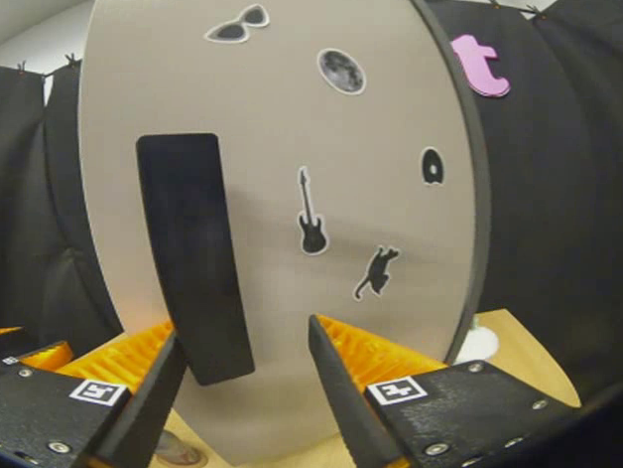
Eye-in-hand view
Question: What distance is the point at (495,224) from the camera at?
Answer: 80.1 cm, roughly.

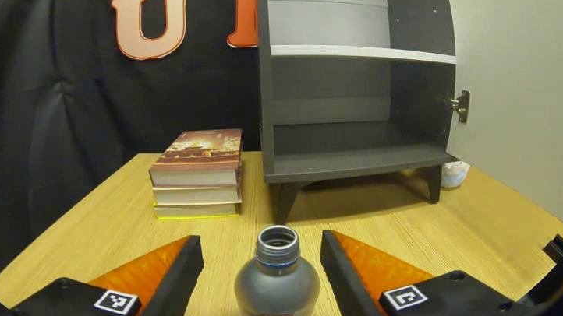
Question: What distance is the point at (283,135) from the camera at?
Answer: 54.0 cm, roughly.

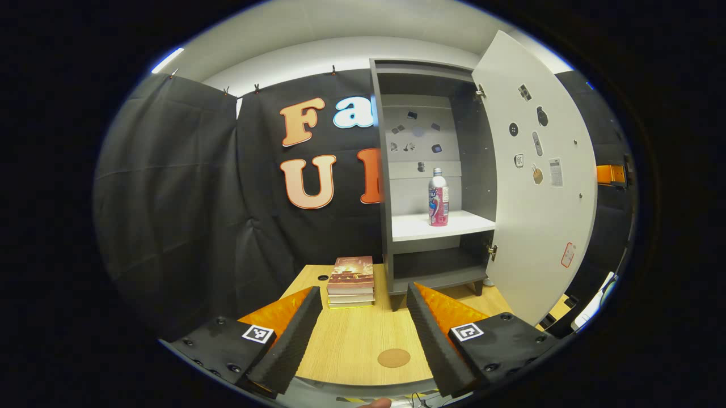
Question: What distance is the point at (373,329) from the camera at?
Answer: 46.6 cm, roughly.

